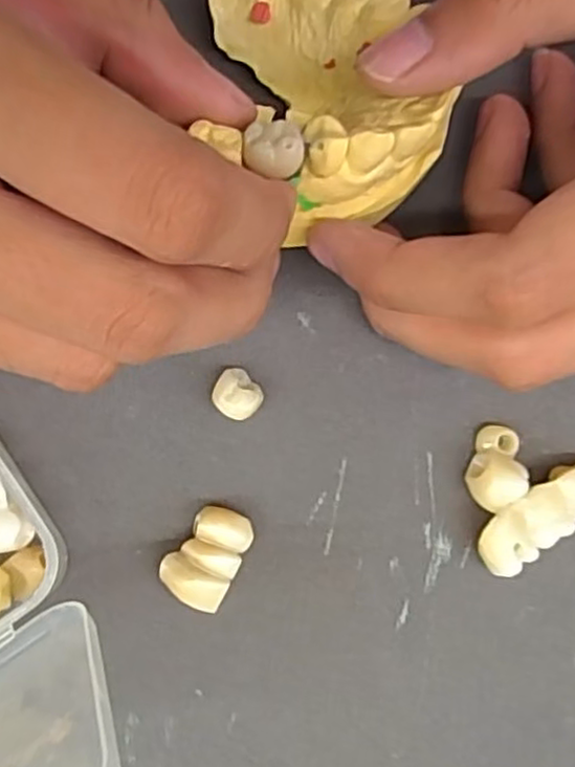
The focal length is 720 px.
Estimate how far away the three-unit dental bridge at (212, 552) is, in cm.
14.8
